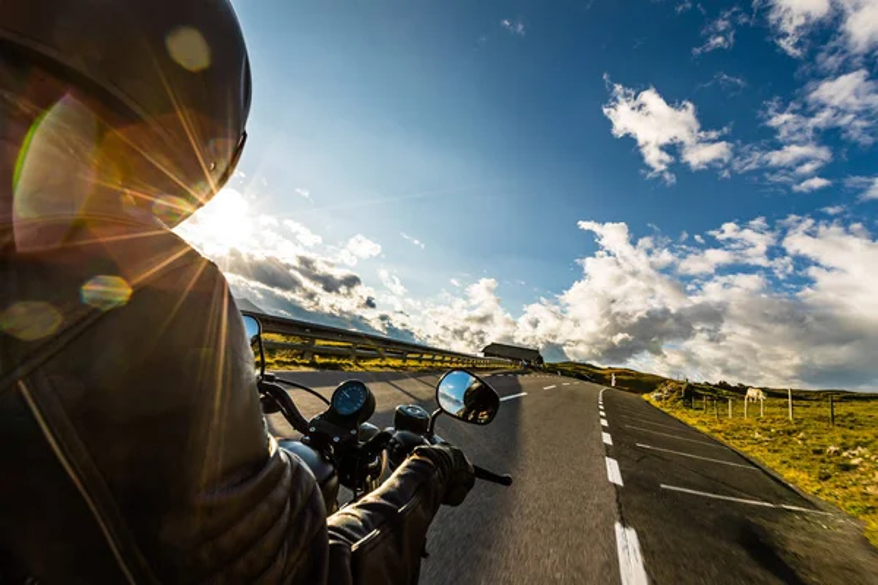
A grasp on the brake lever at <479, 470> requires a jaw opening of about eighteen millimetres.
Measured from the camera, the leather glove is eight hundred twelve millimetres away.
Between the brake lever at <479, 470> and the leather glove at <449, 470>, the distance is sixty-six millimetres.
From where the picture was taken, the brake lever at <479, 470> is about eight hundred fifty-three millimetres away.
